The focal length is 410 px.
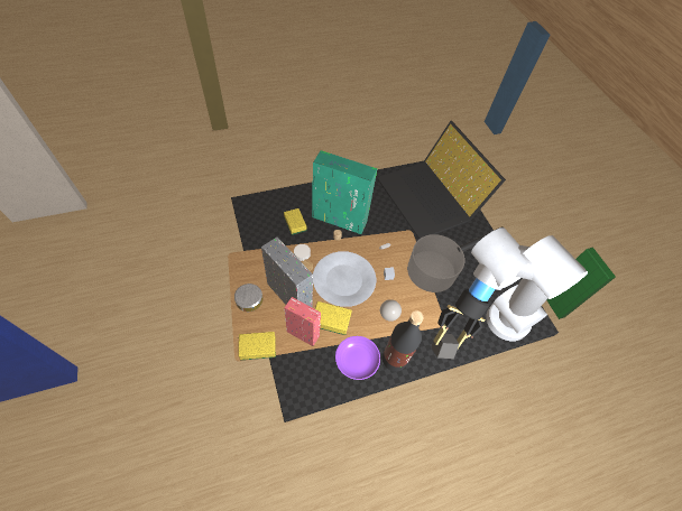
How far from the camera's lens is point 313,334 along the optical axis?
1.140 meters

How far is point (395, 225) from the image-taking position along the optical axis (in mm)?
1491

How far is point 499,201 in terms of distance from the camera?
2.725 m

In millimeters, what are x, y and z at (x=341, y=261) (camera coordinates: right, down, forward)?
(2, 21, 1380)

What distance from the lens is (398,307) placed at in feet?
4.075

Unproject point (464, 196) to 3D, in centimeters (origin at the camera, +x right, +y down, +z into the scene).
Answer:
(46.1, -21.9, 151.7)

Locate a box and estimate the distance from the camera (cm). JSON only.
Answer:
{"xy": [302, 321], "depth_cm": 110.3}

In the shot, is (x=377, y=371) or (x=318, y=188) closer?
(x=377, y=371)

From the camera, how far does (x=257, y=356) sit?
1.171m

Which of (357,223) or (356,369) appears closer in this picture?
(356,369)

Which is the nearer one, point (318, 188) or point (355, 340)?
point (355, 340)

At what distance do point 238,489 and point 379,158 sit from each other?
2.146 m

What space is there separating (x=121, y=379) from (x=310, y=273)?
1376mm

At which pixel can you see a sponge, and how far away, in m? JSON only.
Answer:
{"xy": [295, 221], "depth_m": 1.435}

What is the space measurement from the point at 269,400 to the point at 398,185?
1.163m

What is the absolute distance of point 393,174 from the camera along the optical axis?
1616mm

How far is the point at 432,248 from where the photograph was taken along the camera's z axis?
1.418 m

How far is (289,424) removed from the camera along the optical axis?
1.876 meters

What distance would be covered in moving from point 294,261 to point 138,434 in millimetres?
1294
